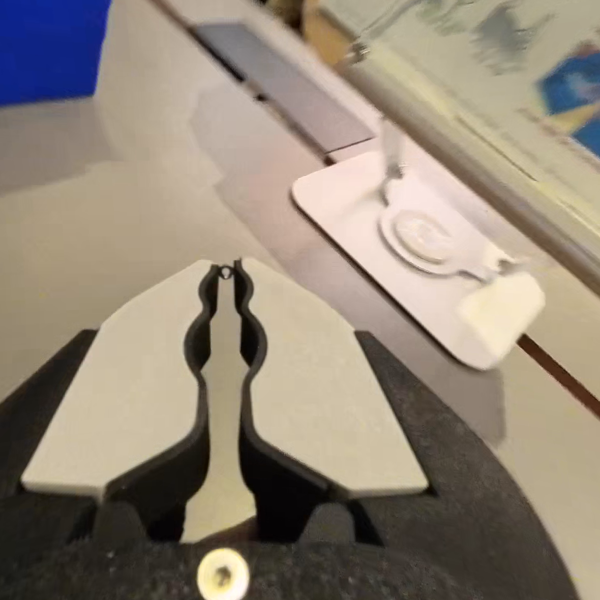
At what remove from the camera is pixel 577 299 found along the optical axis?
1.519ft

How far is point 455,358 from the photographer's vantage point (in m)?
0.343

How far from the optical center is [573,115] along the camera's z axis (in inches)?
9.59

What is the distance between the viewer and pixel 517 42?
24.8 cm

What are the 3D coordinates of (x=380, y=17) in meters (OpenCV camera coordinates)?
(0.046, -0.179, 0.270)

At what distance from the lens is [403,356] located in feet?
1.052

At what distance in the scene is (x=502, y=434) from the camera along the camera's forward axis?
0.317 meters

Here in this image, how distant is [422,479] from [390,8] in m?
0.291

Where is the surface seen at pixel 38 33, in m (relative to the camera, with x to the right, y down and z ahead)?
(-0.190, -0.193, 0.263)

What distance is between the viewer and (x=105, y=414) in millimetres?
69

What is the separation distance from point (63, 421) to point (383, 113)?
266mm

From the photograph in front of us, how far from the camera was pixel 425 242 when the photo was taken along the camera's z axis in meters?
0.395

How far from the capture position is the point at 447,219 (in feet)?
1.478

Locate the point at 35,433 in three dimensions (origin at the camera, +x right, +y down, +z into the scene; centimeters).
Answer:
(-4.6, 2.3, 6.3)

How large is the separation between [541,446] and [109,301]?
0.314m
